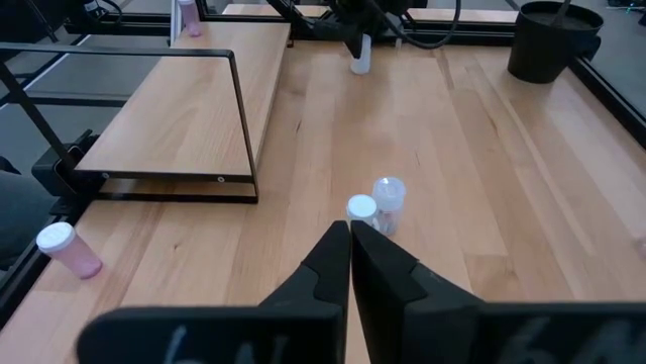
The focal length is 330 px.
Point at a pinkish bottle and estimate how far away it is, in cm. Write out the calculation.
Location: (67, 249)
Edge pixels: (43, 229), (99, 269)
Apparent span = √((99 - 43)² + (269 - 229)²) = 69 px
Real span ≈ 6.4 cm
Distance from the camera = focal length · real span / apparent span = 330 · 6.4 / 69 = 30.6 cm
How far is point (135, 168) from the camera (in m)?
0.359
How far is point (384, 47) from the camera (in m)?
0.661
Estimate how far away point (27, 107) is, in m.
0.305
